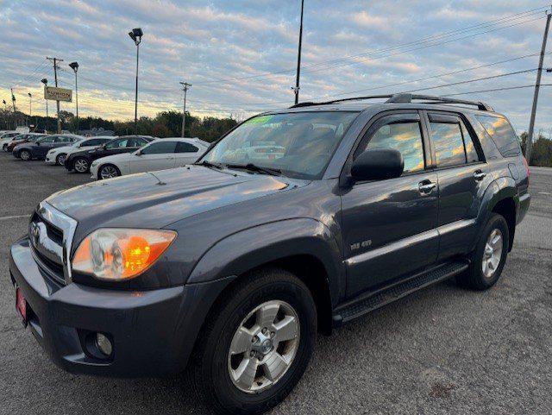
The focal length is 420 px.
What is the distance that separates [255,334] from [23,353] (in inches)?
68.5

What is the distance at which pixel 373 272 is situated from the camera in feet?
9.07

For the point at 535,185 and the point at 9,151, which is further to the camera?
the point at 9,151

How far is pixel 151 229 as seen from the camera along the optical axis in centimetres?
192

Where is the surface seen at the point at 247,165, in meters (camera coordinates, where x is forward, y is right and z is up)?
(3.05, -0.21, 0.31)

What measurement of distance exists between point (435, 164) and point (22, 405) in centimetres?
319

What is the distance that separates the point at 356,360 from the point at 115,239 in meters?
1.81

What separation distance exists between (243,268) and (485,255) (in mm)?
2986

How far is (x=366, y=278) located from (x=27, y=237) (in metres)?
2.23

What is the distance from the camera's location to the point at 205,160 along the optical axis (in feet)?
11.8

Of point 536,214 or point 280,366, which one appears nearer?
point 280,366

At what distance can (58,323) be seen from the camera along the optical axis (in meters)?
1.87

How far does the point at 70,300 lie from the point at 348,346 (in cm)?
194

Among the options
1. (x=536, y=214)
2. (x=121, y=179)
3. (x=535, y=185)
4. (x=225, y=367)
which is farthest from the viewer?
(x=535, y=185)

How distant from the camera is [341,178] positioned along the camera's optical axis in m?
2.60

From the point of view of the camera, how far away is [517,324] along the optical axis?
3.43 metres

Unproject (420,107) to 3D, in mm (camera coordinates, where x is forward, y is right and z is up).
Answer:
(3383, 1171, 811)

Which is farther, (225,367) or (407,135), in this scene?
(407,135)

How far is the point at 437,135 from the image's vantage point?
3.46 m

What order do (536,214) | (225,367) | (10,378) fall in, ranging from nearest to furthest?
(225,367) < (10,378) < (536,214)

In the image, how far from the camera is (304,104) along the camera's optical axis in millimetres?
3836

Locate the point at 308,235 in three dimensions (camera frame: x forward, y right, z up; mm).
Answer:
(2283, 177, -151)

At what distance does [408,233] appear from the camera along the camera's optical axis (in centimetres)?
299
